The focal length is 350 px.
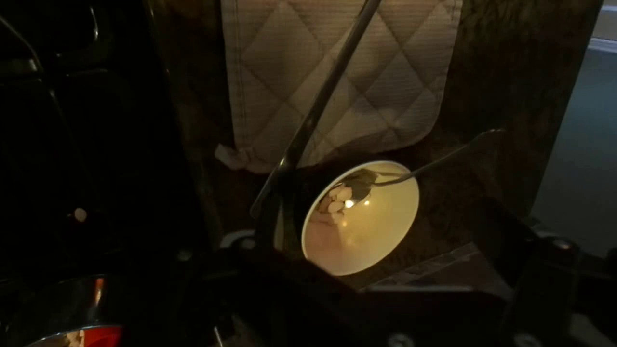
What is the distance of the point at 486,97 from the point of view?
0.407m

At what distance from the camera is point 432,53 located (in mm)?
330

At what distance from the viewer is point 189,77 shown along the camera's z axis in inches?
9.89

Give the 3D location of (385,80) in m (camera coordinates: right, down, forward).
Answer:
(0.067, -0.085, 0.319)

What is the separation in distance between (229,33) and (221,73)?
1.19 inches

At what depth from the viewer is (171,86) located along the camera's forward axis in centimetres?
25.2

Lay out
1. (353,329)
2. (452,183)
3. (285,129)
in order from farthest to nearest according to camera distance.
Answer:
(452,183) → (285,129) → (353,329)

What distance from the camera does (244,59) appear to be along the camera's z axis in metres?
0.252

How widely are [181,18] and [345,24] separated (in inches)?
4.67

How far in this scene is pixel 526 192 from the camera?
546 millimetres

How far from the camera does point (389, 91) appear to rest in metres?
0.327

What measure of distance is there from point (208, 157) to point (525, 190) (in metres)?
0.484

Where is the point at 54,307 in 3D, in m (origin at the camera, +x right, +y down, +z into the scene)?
(-0.292, 0.150, 0.401)

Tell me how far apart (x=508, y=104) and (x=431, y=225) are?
181 millimetres

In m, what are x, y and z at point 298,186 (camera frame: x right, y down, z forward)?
(-0.013, 0.011, 0.334)

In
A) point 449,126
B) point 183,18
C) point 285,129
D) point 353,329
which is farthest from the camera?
point 449,126

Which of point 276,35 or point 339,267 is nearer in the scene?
point 276,35

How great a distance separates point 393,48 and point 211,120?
165mm

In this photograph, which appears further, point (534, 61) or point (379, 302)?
point (534, 61)

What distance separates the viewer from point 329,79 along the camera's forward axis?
28.9 cm

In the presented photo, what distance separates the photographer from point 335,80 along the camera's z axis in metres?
0.292

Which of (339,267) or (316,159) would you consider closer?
(316,159)

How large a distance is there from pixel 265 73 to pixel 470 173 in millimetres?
321
